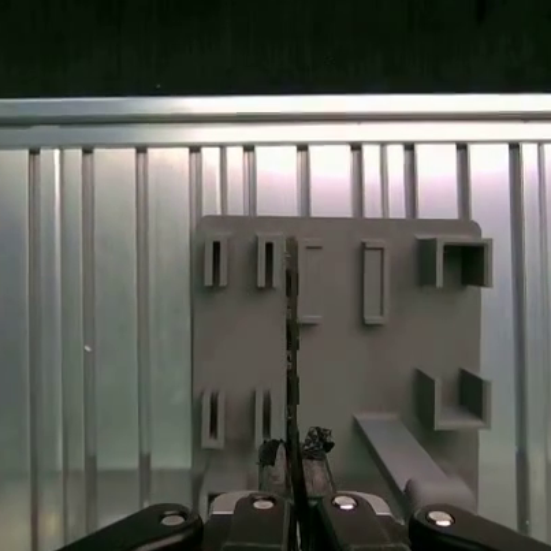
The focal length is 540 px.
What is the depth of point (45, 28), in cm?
122.3
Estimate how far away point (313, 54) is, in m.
1.228
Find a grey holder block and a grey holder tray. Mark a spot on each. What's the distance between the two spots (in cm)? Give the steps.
Grey holder block: at (451, 260), depth ≈ 39.2 cm
Grey holder tray: at (390, 287), depth ≈ 39.1 cm
Offset in the image plane ≈ 4.9 cm
Depth offset = 39.2 - 39.1 = 0.1 cm
Straight-line distance = √(offset in the image plane² + depth offset²) = √(4.9² + 0.1²) = 4.9 cm
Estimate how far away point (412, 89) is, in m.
1.233
